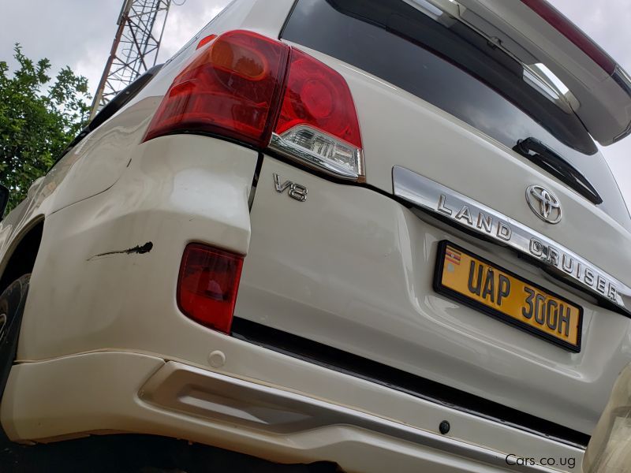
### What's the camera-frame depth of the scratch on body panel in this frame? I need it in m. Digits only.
2.06

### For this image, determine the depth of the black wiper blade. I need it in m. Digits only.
2.84

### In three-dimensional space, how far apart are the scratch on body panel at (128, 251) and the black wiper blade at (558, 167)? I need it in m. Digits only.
1.43

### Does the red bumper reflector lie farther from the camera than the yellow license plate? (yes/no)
no

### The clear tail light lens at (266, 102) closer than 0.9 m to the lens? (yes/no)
no

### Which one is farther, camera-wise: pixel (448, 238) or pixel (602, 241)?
pixel (602, 241)

